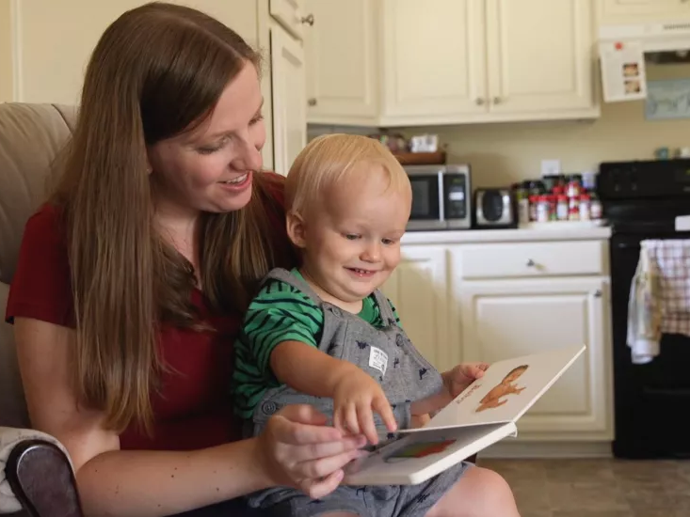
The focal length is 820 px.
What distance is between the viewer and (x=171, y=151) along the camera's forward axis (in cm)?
95

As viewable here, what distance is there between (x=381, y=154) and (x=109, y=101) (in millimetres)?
350

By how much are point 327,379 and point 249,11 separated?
72.8 inches

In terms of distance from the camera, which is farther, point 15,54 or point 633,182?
point 633,182

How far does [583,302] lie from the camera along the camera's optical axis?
10.5ft

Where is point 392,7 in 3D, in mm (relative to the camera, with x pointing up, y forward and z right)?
(1109, 3612, 206)

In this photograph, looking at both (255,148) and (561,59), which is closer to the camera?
(255,148)

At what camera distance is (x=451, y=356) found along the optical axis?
3273 millimetres

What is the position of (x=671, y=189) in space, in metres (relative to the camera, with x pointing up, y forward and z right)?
(0.28, 3.42, 1.34)

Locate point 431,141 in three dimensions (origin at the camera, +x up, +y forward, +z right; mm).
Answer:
(512, 3592, 377)

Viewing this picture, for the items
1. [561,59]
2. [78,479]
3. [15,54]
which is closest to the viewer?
[78,479]

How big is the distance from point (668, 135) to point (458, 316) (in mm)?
1415

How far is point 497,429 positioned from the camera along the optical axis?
744 mm

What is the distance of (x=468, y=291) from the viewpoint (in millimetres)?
3242

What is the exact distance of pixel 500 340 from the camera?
128 inches

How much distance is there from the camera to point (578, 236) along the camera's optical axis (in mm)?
3181

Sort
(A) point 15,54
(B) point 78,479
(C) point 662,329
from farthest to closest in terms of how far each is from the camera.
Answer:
1. (C) point 662,329
2. (A) point 15,54
3. (B) point 78,479

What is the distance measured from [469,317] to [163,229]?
2327 mm

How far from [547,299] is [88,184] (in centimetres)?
255

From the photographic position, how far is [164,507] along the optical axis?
879 mm

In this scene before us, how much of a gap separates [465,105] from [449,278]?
839 millimetres

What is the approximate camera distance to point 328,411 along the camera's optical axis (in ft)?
3.07

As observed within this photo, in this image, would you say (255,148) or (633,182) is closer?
(255,148)
